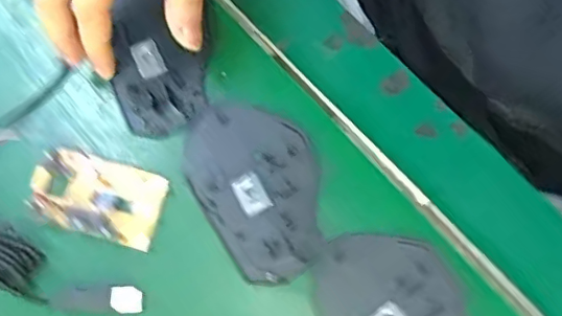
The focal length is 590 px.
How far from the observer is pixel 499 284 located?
1.109 feet

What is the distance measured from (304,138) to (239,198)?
0.178 feet

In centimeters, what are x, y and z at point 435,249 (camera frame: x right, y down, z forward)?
(8.8, 5.2, 33.5)

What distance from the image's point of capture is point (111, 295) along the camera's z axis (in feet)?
1.106

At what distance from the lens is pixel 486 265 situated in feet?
1.116

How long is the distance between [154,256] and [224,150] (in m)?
0.076

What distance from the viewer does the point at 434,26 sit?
399 millimetres

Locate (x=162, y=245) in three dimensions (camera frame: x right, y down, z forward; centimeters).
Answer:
(-7.0, 5.2, 34.7)

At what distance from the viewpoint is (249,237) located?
0.346 metres

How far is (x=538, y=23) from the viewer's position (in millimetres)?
312

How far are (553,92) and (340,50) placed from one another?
125 mm

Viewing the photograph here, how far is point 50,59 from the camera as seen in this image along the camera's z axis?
0.377 meters

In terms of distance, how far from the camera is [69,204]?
0.352 metres

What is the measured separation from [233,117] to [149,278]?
0.355ft

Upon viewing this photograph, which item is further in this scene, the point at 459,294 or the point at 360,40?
the point at 360,40

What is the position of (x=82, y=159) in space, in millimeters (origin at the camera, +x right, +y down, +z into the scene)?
(-122, 1, 358)

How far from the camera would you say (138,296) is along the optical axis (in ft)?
1.113

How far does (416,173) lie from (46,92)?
23.6 centimetres

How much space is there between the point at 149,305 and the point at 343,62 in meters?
0.186
